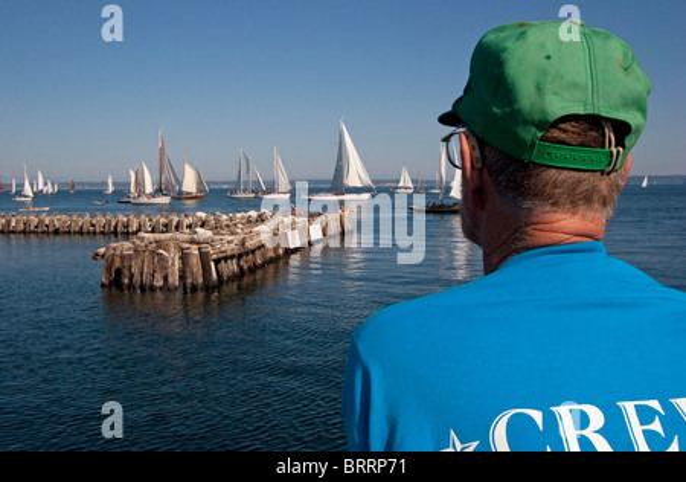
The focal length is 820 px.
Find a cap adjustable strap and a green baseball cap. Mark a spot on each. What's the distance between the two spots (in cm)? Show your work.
Cap adjustable strap: at (583, 154), depth: about 90.7 cm
Green baseball cap: at (551, 90), depth: about 89.9 cm
Offset across the image: about 7.9 cm
Depth offset = 90.7 - 89.9 = 0.8 cm
Distance = sqrt(offset across the image^2 + depth offset^2) = sqrt(7.9^2 + 0.8^2) = 7.9 cm
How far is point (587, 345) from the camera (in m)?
0.868
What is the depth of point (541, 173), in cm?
91.0
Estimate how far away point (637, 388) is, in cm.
86.6
